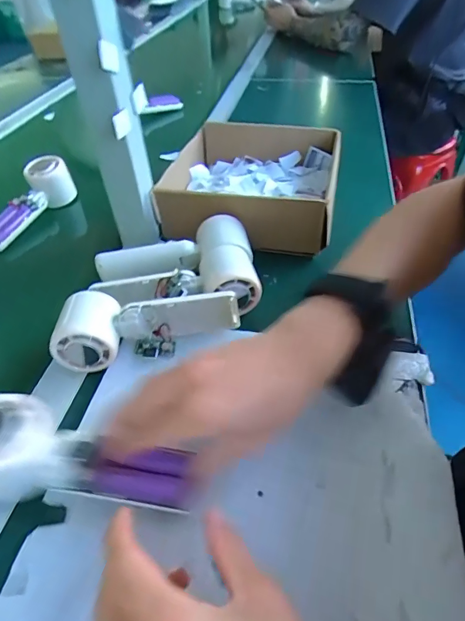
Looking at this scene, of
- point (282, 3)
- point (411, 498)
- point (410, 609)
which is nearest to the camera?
point (410, 609)

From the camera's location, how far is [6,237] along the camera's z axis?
514 mm

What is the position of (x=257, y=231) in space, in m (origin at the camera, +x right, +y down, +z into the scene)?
(0.029, -0.092, 0.460)

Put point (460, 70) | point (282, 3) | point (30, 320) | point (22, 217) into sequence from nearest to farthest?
point (22, 217) < point (30, 320) < point (460, 70) < point (282, 3)

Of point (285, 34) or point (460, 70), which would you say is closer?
point (460, 70)

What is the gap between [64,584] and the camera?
0.244 meters

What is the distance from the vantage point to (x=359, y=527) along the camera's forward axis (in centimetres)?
26.1

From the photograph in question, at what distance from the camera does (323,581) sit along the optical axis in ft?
0.793

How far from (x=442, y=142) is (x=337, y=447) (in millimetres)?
1387

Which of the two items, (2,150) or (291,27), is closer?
(2,150)

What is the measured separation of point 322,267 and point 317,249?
26 millimetres

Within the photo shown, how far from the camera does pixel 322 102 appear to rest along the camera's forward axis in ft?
3.423

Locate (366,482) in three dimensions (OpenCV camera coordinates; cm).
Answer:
(9.5, 12.2, 27.9)

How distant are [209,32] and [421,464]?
2400 mm

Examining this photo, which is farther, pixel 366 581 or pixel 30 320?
pixel 30 320

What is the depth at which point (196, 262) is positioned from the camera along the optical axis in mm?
436

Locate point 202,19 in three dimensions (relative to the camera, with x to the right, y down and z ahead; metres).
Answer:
(-0.154, -1.478, 2.000)

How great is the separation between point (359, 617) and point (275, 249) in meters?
0.351

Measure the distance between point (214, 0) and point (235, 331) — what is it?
81.27 inches

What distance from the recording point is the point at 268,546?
0.842 ft

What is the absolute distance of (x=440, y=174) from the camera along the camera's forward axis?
1.389 m

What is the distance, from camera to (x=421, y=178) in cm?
130.9

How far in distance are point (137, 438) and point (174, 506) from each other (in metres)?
0.058
